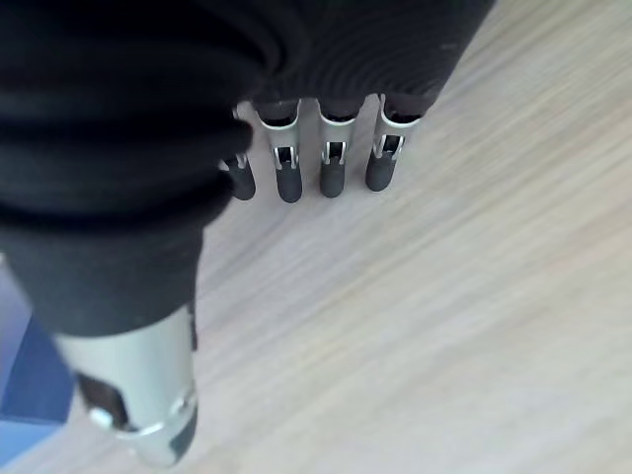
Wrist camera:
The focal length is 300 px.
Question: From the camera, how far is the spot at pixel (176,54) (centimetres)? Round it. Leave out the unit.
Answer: 4

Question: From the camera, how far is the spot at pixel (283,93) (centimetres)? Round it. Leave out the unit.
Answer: 7

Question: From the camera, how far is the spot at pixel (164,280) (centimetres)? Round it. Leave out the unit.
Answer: 5

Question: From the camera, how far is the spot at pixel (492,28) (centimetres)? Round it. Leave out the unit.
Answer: 15

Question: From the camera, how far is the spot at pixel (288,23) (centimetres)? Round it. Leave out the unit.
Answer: 5

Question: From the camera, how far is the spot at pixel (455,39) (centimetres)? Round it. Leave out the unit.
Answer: 6

